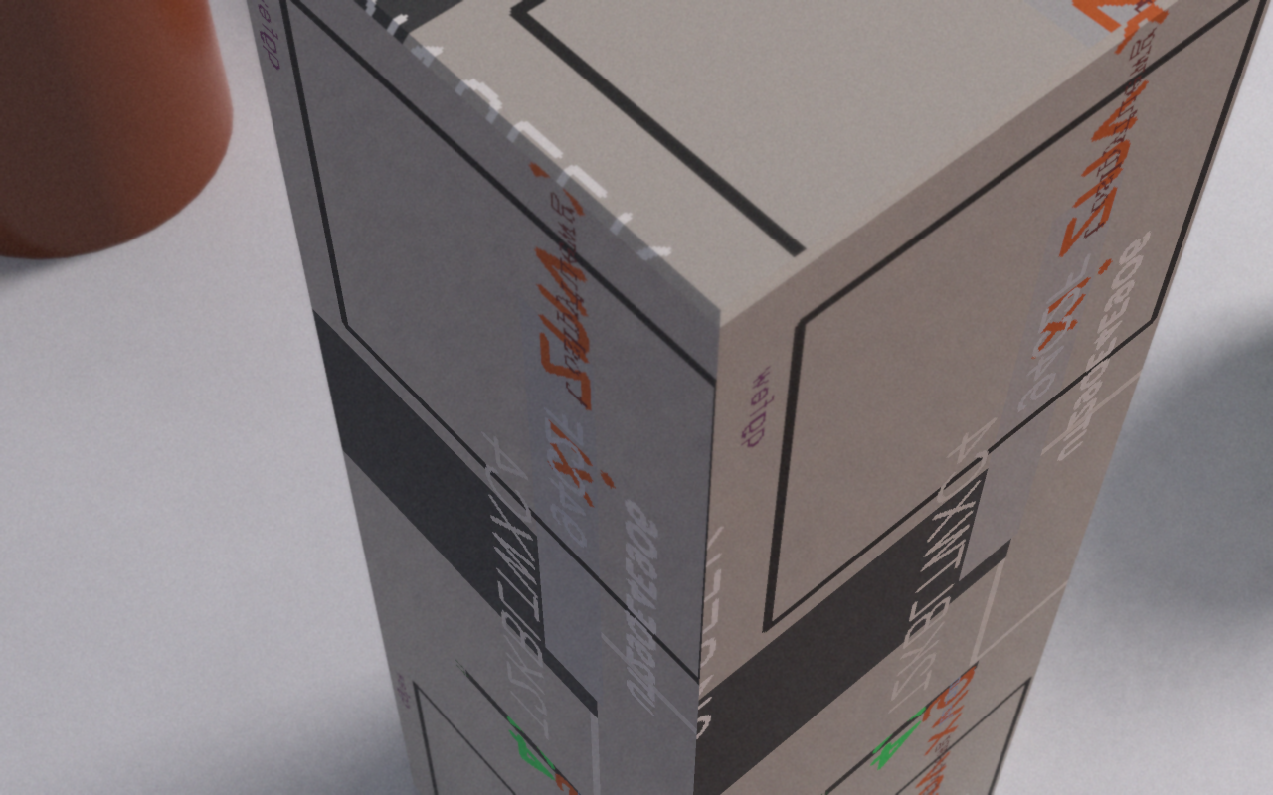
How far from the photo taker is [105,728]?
360 millimetres

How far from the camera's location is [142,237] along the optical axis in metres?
0.423

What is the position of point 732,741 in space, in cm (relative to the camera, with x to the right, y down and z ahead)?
(1.1, 3.8, 22.9)

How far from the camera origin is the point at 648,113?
17.1 cm

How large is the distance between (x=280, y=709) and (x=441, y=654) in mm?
86

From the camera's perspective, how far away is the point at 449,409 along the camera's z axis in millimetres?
223

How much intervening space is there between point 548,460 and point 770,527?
2.6 cm

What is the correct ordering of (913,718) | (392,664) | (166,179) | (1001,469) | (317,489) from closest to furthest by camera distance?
1. (1001,469)
2. (913,718)
3. (392,664)
4. (317,489)
5. (166,179)

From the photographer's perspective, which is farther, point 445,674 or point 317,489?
point 317,489

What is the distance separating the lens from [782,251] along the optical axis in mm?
163

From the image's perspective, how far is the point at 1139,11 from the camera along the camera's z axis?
0.178 m

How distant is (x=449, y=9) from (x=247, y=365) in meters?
0.236

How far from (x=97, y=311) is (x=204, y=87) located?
50 mm

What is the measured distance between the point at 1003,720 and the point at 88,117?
206mm

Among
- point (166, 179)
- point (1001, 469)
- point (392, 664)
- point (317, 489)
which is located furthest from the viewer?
point (166, 179)

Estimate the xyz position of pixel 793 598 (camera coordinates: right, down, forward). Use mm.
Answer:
(16, 21, 212)

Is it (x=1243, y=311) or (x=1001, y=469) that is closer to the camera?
(x=1001, y=469)

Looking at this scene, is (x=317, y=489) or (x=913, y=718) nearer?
(x=913, y=718)

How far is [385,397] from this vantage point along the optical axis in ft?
0.783

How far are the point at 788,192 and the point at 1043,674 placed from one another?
0.717 ft

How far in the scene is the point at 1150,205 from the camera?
20.9 cm

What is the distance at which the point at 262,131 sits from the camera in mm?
440

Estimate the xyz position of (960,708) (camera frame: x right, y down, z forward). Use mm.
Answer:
(46, 44, 291)
